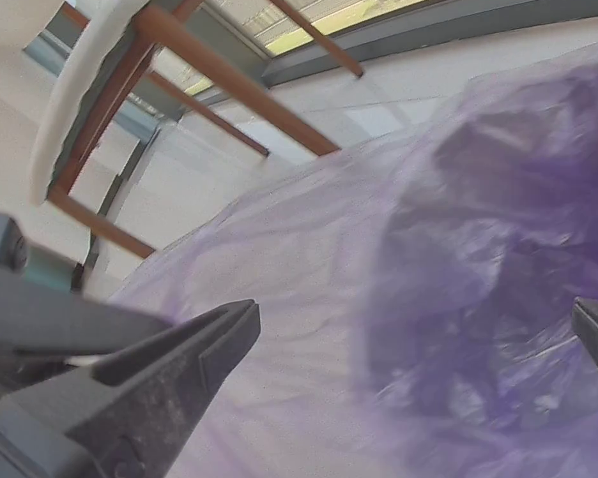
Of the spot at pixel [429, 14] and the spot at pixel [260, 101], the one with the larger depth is the spot at pixel [429, 14].
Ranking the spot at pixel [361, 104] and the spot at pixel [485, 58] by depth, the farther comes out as the spot at pixel [361, 104].
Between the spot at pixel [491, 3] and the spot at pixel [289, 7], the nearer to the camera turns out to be the spot at pixel [491, 3].
